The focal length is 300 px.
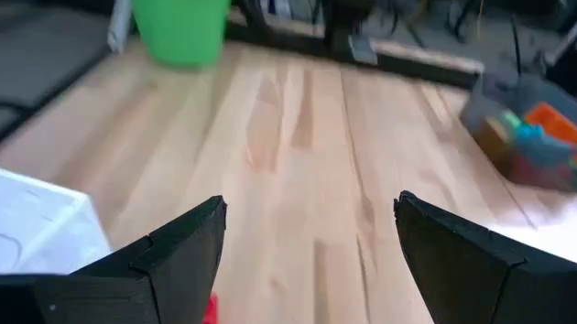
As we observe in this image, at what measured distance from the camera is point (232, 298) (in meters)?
0.229

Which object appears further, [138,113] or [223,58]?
[223,58]

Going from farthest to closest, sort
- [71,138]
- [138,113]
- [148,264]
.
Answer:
[138,113] → [71,138] → [148,264]

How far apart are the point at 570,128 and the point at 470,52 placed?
3556mm

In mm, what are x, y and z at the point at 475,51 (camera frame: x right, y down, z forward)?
(2162, -1273, 3408)

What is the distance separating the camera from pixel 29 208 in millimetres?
143

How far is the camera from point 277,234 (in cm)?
27.8

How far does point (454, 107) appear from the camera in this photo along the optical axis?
0.545m

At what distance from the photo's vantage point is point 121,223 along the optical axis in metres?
0.256

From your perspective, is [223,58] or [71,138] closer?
[71,138]

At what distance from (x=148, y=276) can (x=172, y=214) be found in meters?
0.231

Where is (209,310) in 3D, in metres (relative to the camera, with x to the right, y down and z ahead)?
(-0.053, 0.100, 0.200)

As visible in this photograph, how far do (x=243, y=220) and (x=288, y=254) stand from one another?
54 mm

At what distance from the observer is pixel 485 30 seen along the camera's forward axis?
13.790 feet

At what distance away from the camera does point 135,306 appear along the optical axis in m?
0.053

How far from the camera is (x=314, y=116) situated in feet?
1.431

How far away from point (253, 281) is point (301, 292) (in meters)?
0.041

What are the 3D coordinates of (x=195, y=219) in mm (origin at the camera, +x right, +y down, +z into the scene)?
(-26, 16, 84)

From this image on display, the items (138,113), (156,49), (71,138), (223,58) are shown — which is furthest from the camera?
(223,58)

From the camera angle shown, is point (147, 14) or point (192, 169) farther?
point (147, 14)

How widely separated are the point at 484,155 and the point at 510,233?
15.0 cm

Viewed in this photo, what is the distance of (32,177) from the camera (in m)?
0.274

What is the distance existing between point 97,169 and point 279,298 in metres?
0.217
